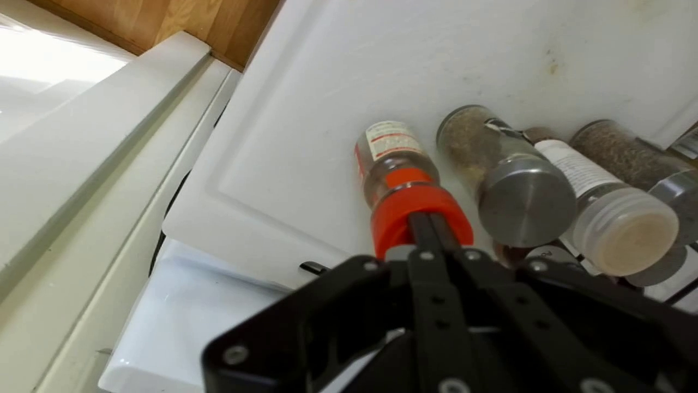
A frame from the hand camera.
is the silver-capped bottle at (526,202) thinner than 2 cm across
Nope
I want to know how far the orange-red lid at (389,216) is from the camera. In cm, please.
16.9 cm
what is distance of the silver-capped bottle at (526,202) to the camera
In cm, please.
18.7 cm
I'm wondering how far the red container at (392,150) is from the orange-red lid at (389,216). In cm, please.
5.6 cm
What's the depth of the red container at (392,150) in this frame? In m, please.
0.214 m
